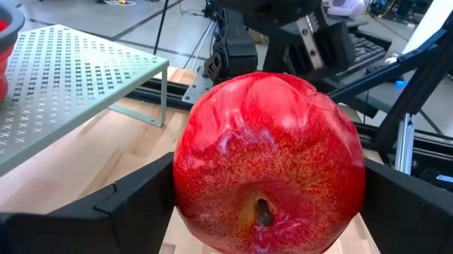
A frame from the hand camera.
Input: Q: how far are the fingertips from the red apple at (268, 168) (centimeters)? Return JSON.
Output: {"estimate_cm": 3.4}
